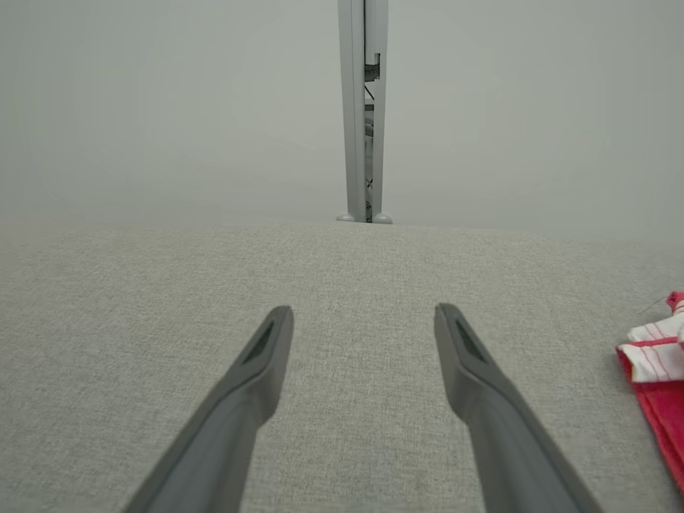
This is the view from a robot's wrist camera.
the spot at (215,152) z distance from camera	26.0 inches.
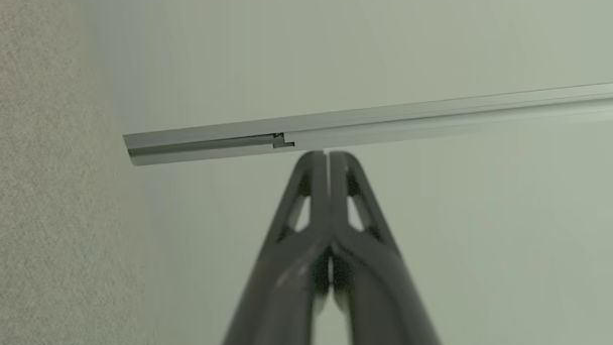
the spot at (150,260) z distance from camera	16.9 inches.
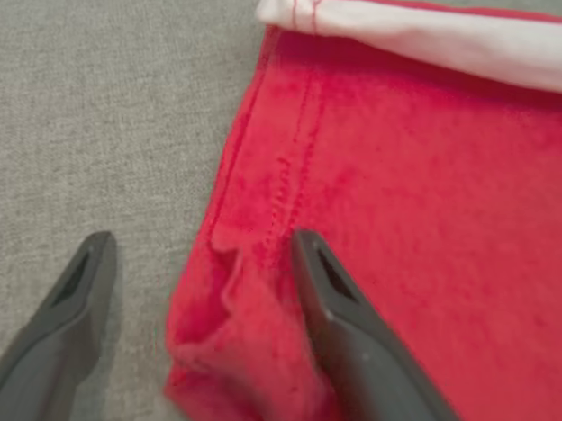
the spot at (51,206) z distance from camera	4.0 inches.
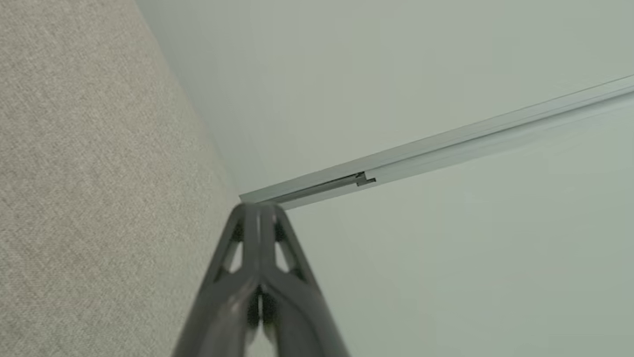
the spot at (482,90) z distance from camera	25.7 inches.
